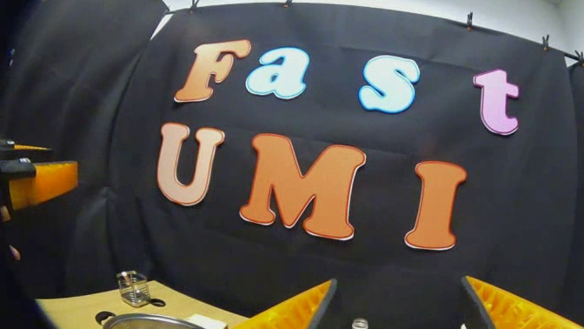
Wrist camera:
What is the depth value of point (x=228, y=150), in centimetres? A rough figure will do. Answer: 84
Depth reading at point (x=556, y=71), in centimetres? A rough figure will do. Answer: 64
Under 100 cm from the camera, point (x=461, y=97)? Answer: yep
